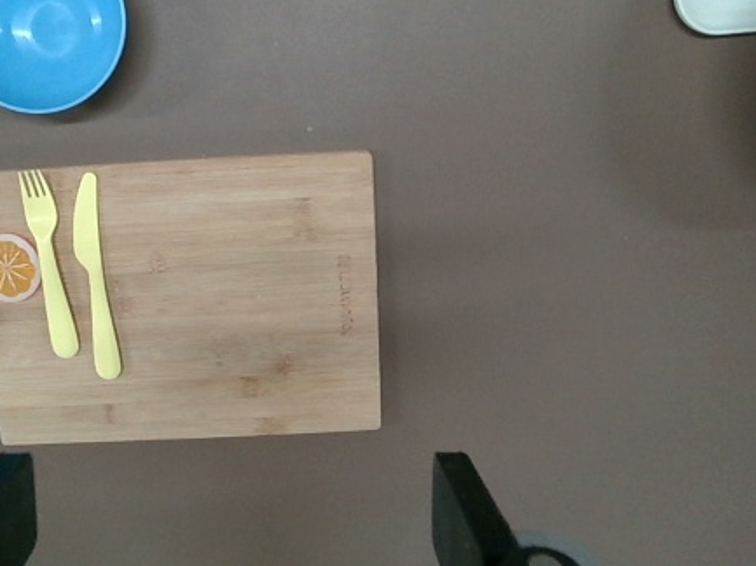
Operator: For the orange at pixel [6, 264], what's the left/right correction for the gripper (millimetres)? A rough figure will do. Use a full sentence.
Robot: Taken left-right from the claw, the orange at pixel [6, 264] is located 215 millimeters left.
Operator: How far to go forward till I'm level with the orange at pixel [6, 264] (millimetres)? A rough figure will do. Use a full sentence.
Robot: The orange at pixel [6, 264] lies ahead of the gripper tips, along the gripper axis, by 392 millimeters.
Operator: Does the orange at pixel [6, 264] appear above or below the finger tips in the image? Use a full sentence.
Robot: In the image, the orange at pixel [6, 264] is above the finger tips.
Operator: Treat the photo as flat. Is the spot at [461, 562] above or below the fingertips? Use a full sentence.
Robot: In the photo, the spot at [461, 562] is below the fingertips.
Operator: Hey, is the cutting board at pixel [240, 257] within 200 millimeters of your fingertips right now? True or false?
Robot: false
